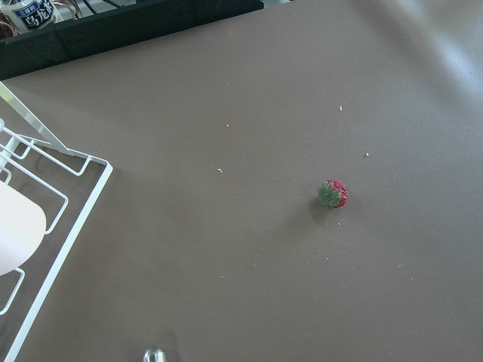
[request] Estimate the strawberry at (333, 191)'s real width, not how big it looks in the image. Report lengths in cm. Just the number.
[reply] 3.0
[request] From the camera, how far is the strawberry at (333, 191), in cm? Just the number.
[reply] 37.3
